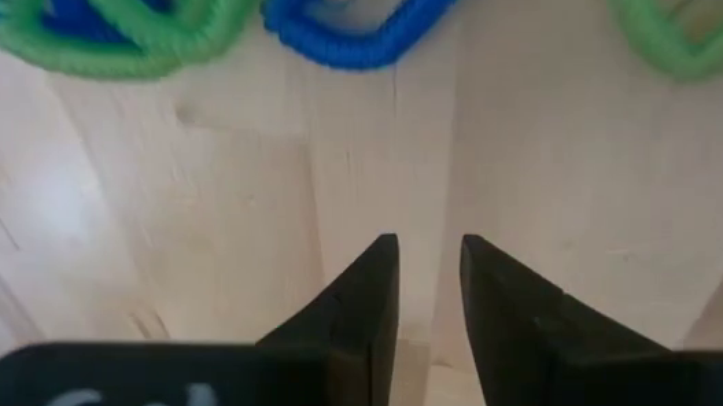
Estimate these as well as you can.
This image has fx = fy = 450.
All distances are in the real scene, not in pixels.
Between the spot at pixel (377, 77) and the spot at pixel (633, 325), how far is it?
~14.0 centimeters
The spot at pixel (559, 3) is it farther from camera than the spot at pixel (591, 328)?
Yes
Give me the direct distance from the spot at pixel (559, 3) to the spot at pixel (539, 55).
~1.4 centimeters
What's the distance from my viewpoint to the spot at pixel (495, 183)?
~14.9 centimeters
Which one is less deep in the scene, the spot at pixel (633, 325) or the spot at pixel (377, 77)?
The spot at pixel (377, 77)
